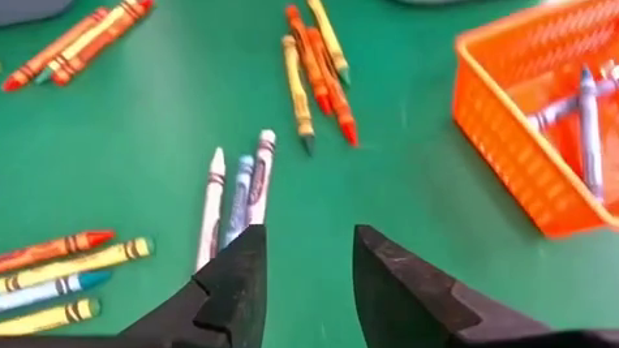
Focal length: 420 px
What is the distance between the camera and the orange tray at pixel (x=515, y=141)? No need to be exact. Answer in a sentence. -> The orange tray at pixel (x=515, y=141) is at a depth of 21 cm.
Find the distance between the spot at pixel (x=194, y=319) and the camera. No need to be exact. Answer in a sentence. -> In this image, the depth of the spot at pixel (x=194, y=319) is roughly 6 cm.
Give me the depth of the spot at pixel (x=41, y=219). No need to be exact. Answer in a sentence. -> In this image, the depth of the spot at pixel (x=41, y=219) is roughly 22 cm.
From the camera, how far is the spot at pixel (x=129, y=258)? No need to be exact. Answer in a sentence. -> From where the picture was taken, the spot at pixel (x=129, y=258) is about 21 cm away.
